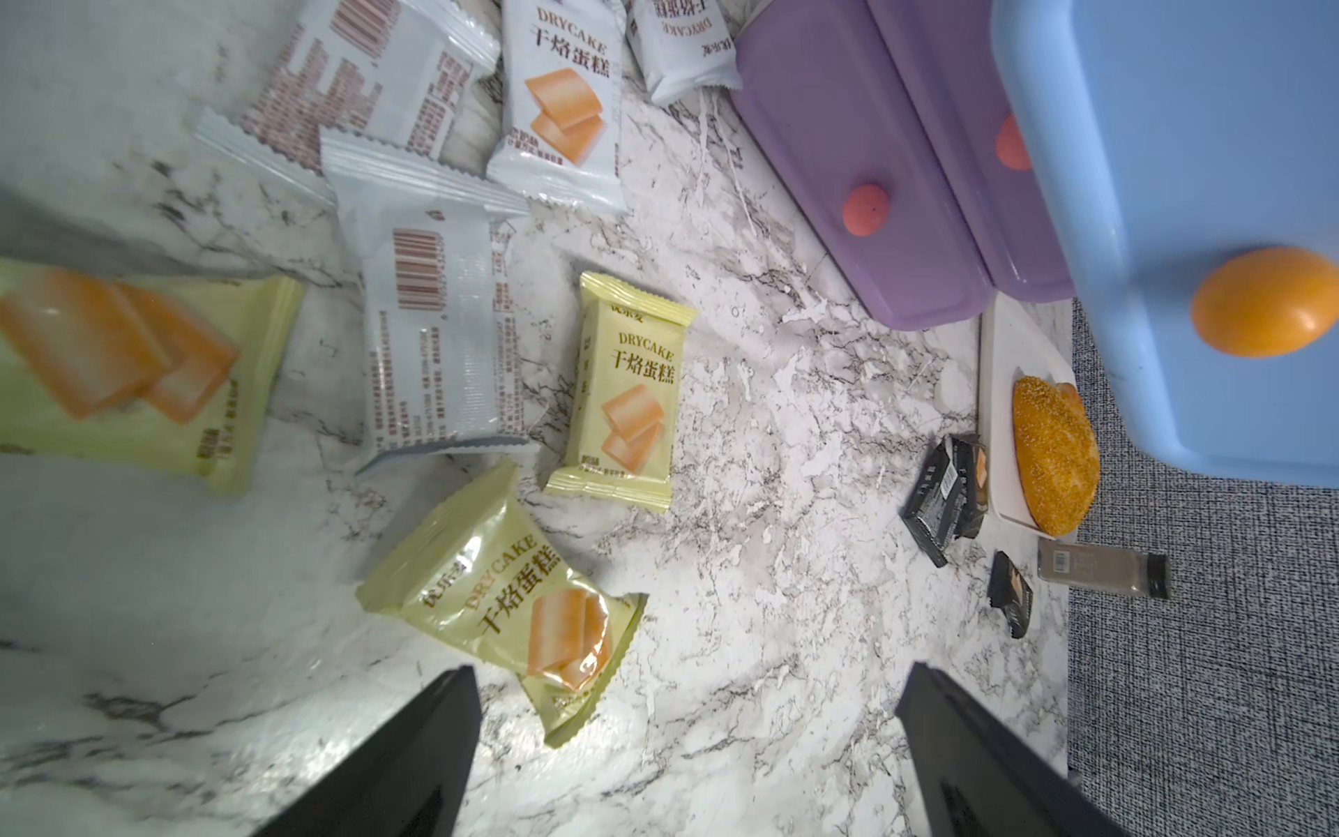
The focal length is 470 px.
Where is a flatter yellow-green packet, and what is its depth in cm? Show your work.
Location: (476, 579)
Endpoints: (424, 520), (599, 696)
Span in the image = √((599 - 424)² + (696 - 520)²) = 248 px
True span ≈ 7.8 cm
Distance = focal length · true span / span in the image = 470 · 7.8 / 248 = 14.8 cm
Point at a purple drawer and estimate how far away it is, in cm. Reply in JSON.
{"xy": [825, 106], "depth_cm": 22.6}
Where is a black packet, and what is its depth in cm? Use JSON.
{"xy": [1011, 594], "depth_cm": 42.7}
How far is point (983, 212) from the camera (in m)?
0.23
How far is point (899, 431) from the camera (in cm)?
34.6
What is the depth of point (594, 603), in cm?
15.4
